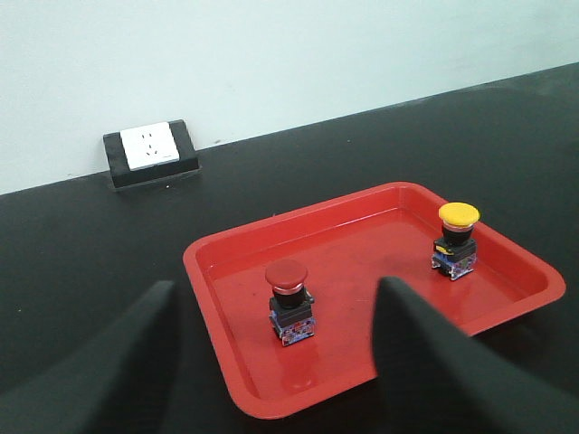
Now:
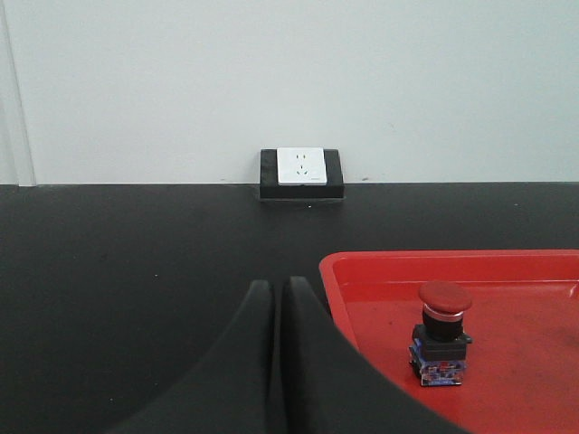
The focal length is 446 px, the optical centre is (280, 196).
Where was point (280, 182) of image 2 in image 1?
[132, 167]
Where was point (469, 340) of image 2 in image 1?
[311, 300]
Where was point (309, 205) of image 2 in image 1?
[167, 185]
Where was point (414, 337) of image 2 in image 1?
[271, 309]
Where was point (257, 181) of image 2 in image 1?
[107, 168]
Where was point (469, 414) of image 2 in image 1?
[322, 359]
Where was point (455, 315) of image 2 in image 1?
[296, 287]
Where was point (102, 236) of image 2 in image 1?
out of view
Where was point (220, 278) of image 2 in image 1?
[90, 292]
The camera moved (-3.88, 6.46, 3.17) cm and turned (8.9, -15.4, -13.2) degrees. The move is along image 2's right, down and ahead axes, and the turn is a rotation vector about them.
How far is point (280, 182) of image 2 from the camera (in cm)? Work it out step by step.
In image 1: (132, 167)
Lens distortion: small
Corrected for the turn = (132, 167) rotated by (-8.9, 15.4, 13.2) degrees = (258, 218)
Disparity in y = 218 − 182 = 36 px
Pixels from centre = 218 − 196 = 22 px
Depth = (focal length × move down − pixels from centre × move ahead) ÷ disparity = (446 × 6.46 − 22 × 3.17) ÷ 36 = (2881.16 − 69.74) ÷ 36 = 2811.42 ÷ 36 = 78.1 cm
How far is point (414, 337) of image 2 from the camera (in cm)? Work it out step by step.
In image 1: (271, 309)
Lens distortion: small
Corrected for the turn = (271, 309) rotated by (-8.9, 15.4, 13.2) degrees = (359, 399)
Disparity in y = 399 − 337 = 62 px
Pixels from centre = 399 − 196 = 203 px
Depth = (focal length × move down − pixels from centre × move ahead) ÷ disparity = (446 × 6.46 − 203 × 3.17) ÷ 62 = (2881.16 − 643.51) ÷ 62 = 2237.65 ÷ 62 = 36.1 cm
